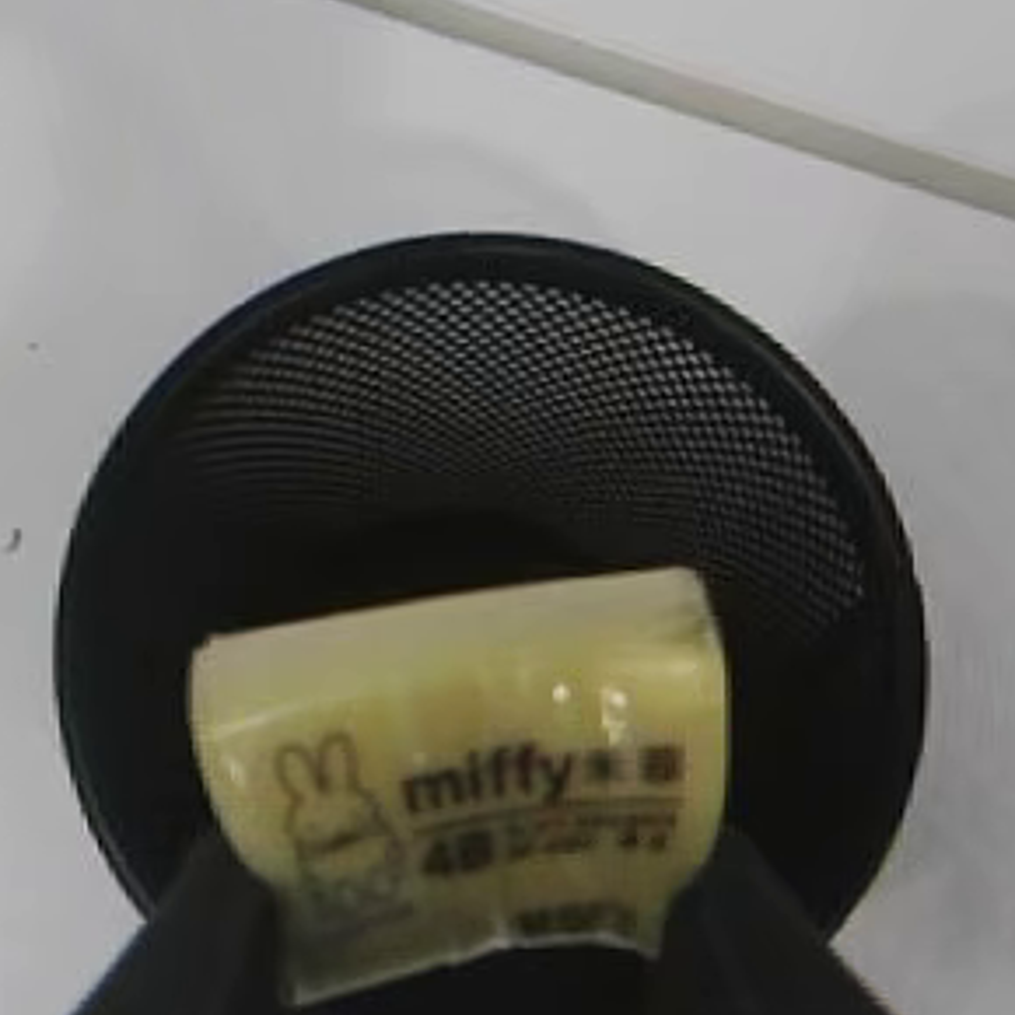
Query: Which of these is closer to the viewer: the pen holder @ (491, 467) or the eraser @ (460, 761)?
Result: The eraser.
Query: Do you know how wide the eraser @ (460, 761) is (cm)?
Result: 3.2 centimetres.
